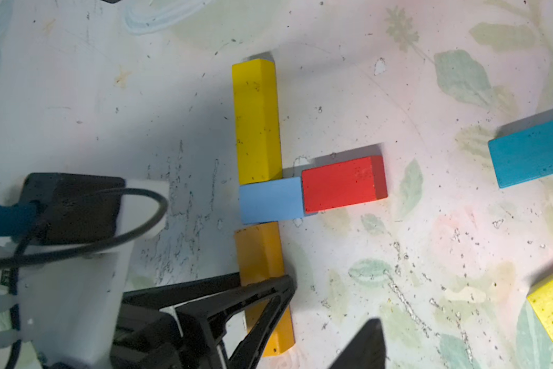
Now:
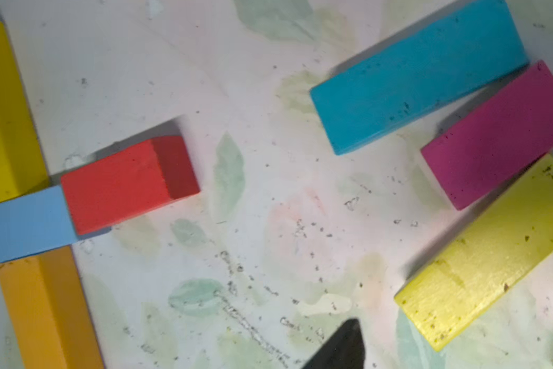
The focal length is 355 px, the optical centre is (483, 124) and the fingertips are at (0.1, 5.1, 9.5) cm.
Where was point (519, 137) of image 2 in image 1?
out of view
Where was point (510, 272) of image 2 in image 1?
out of view
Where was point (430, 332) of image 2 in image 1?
[551, 327]
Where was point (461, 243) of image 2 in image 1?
out of view
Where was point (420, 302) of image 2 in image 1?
[546, 303]
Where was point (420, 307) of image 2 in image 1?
[546, 307]
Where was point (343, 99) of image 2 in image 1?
[511, 151]
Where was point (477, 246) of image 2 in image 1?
out of view
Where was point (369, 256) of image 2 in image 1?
[504, 264]
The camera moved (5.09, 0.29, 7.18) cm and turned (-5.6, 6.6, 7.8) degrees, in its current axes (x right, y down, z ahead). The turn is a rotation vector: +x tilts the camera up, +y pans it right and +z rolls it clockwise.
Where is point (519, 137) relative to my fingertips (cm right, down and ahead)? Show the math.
Same point in image 1: out of view, so can't triangulate
Depth by eye: about 13.7 cm
Right of the camera = (x - centre x) * depth / focal length = (519 - 483) * 13.7 / 355 = 1.4 cm
Down from the camera = (y - centre y) * depth / focal length = (137 - 124) * 13.7 / 355 = 0.5 cm
From the fingertips = (right, down, depth) - fingertips = (1.4, 0.5, 13.7) - (0.1, 5.1, 9.5) = (1.3, -4.6, 4.2) cm
Between the fingers? no
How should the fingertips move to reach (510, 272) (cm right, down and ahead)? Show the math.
Same point in image 1: out of view, so can't triangulate
Depth by eye: about 14.2 cm
Right of the camera: about 1.1 cm
Down from the camera: about 5.5 cm
From the fingertips = (right, down, depth) - fingertips = (1.1, 5.5, 14.2) - (0.1, 5.1, 9.5) = (1.0, 0.4, 4.7) cm
Between the fingers? no
